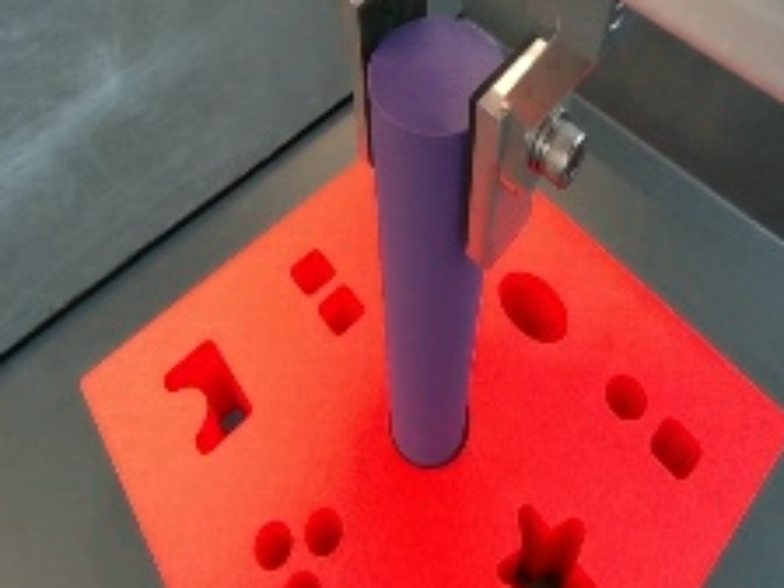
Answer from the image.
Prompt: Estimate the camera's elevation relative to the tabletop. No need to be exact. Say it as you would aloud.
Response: Twenty-six centimetres.

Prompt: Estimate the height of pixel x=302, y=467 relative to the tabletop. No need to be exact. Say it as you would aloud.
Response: Five centimetres.

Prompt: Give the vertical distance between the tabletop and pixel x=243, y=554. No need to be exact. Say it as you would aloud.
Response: Five centimetres.

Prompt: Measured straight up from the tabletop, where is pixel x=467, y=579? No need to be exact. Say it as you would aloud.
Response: Five centimetres.

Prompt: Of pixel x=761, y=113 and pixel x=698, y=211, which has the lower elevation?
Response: Pixel x=698, y=211.

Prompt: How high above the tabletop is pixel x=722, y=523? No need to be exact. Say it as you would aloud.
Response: Five centimetres.

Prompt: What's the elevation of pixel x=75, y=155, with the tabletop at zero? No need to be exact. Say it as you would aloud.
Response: Four centimetres.

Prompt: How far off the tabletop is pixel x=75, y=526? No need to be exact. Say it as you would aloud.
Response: Zero centimetres.

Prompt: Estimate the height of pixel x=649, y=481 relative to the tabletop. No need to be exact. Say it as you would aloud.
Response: Five centimetres.

